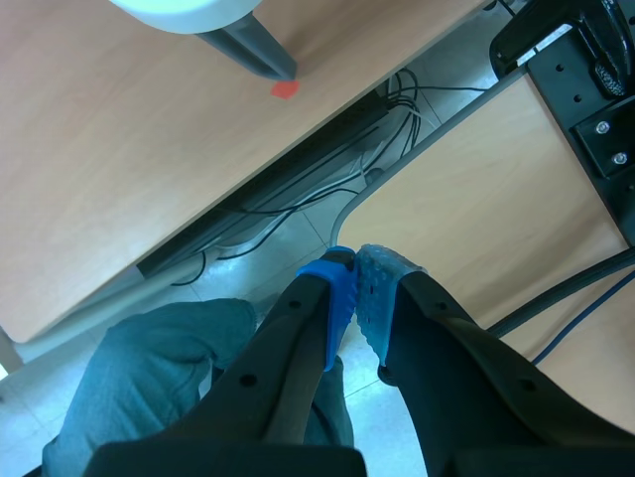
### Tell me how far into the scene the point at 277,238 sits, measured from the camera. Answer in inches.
47.1

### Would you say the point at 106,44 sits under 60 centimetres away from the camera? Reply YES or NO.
YES

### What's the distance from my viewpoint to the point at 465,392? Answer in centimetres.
7.3

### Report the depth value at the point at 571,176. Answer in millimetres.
348

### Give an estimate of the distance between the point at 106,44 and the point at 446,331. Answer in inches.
19.1

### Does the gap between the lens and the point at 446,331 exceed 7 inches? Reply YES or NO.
NO

